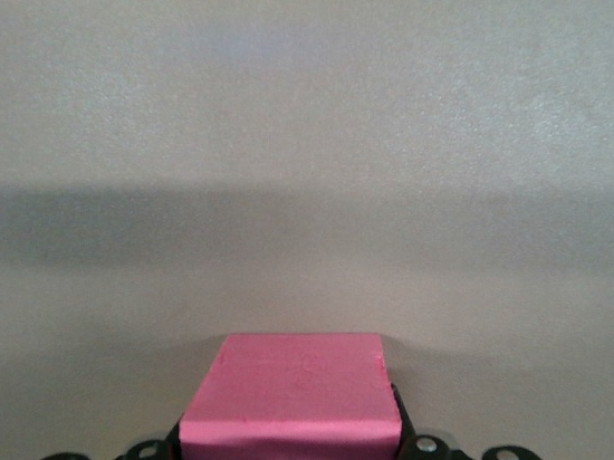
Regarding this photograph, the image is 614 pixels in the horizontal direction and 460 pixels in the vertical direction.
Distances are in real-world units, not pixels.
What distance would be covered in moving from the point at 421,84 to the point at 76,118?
0.419 feet

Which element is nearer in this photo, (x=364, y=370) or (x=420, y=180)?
(x=364, y=370)

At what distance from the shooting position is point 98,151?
0.545ft

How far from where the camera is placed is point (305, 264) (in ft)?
0.543

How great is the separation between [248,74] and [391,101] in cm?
5.2

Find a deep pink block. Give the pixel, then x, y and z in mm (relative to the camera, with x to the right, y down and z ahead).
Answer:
(285, 415), at (-6, 49, 113)

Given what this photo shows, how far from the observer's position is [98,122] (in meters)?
0.165

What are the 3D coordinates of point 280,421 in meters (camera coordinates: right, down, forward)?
(-0.007, 0.050, 0.110)

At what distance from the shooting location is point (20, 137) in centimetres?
16.7

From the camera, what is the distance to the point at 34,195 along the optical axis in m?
0.170

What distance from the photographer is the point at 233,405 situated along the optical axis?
0.118 meters

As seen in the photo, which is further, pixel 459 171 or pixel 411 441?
pixel 459 171

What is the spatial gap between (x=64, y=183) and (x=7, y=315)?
0.198 feet

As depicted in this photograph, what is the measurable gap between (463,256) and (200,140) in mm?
108

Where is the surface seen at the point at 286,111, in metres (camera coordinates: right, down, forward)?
(-0.007, -0.043, 0.159)

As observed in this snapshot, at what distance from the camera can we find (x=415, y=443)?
110mm

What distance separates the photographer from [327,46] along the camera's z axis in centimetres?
15.5

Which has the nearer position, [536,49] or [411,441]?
[411,441]
